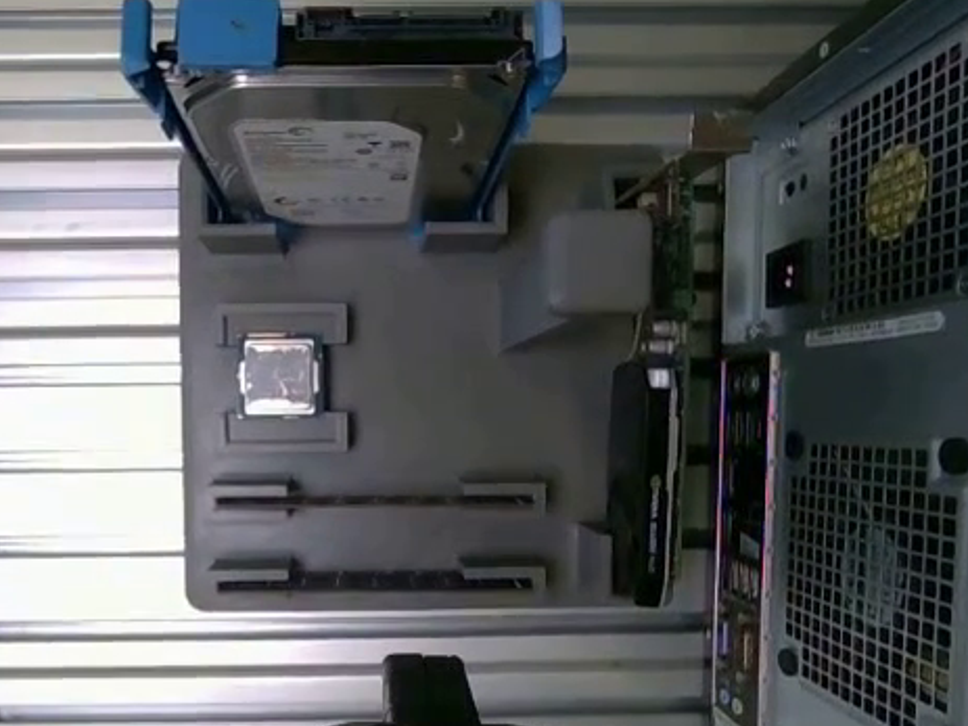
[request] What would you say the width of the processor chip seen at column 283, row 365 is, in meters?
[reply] It measures about 0.035 metres.
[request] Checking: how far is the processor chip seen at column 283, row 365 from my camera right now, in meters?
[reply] It's 0.354 metres away.
